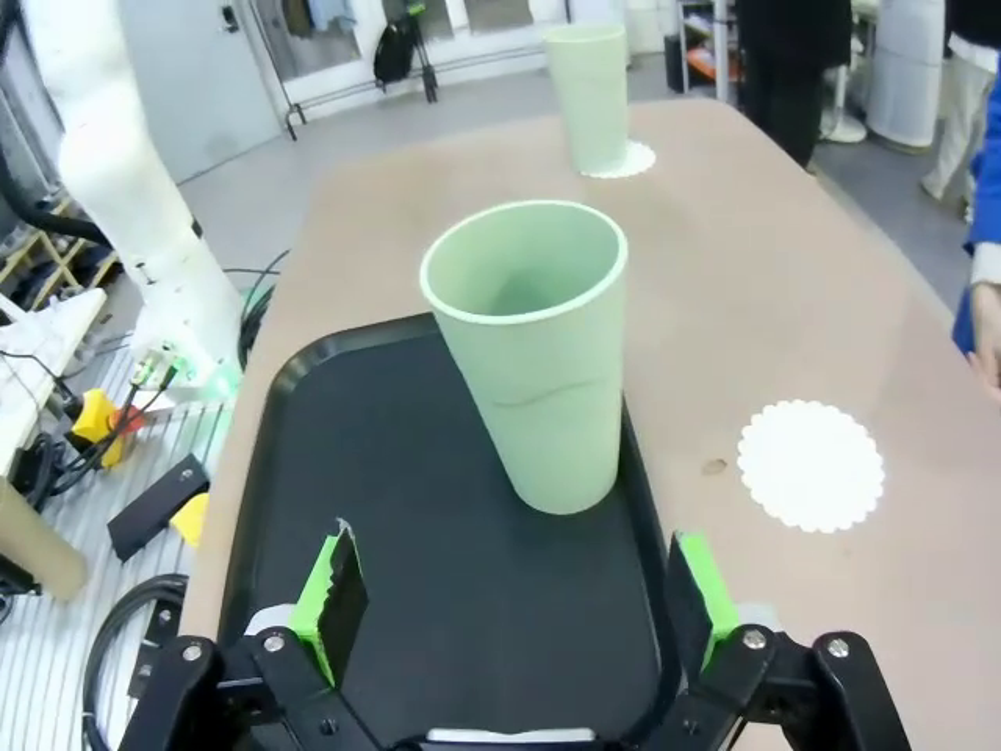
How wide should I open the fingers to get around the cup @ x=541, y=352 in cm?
7.3
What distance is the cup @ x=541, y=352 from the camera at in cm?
21.0
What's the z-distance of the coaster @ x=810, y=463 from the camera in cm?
31.0
